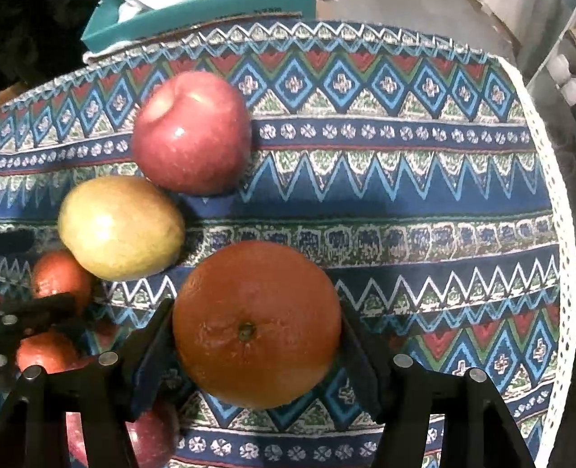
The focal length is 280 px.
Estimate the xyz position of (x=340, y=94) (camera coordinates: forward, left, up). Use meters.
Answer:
(0.184, -0.041, 0.102)

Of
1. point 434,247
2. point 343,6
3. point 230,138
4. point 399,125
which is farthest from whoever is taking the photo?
point 343,6

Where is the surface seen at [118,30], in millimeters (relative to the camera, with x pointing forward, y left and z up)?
(256, 226, 290)

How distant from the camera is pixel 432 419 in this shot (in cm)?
12.8

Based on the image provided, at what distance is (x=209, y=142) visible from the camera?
122mm

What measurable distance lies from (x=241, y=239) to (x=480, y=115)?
0.694ft

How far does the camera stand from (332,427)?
5.20 inches

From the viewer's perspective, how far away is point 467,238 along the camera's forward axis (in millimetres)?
156

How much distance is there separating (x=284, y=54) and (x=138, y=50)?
0.128 m

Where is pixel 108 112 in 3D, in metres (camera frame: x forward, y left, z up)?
(0.182, 0.148, 0.104)

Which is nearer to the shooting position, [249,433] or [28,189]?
[249,433]

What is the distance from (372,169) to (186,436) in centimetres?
20.6

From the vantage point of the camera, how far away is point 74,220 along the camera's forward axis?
0.380 ft

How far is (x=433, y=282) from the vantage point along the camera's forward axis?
15.1 centimetres

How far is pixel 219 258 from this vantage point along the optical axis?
0.097 m

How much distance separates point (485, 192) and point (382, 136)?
0.086 metres

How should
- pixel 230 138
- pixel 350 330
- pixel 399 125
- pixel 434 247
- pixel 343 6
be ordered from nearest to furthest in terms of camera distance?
pixel 350 330, pixel 230 138, pixel 434 247, pixel 399 125, pixel 343 6

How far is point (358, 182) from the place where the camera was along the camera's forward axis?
0.173 metres

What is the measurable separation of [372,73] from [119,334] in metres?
0.263

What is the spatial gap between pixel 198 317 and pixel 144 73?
20.4cm

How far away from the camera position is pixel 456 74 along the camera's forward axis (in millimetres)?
173

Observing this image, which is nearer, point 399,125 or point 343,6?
point 399,125

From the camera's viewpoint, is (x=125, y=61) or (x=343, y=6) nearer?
(x=125, y=61)
